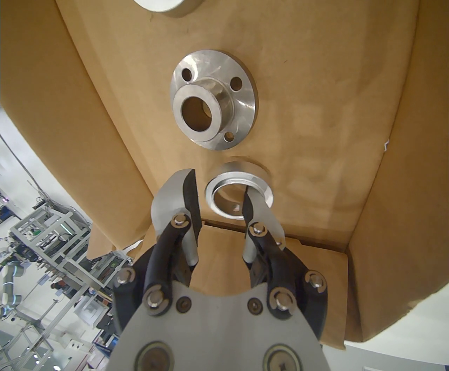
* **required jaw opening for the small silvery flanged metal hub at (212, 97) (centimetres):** 4
